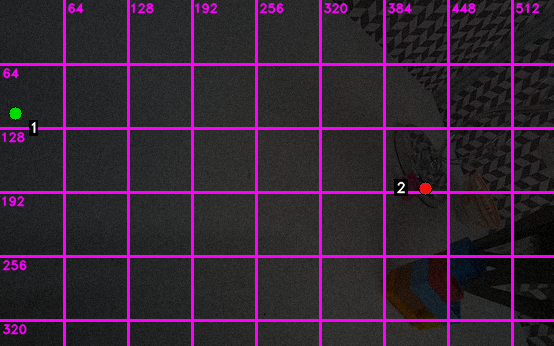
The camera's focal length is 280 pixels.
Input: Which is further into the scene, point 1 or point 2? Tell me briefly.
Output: Point 2 is the farther one.
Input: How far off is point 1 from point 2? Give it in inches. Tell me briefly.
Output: Looks like 17.2 inches.
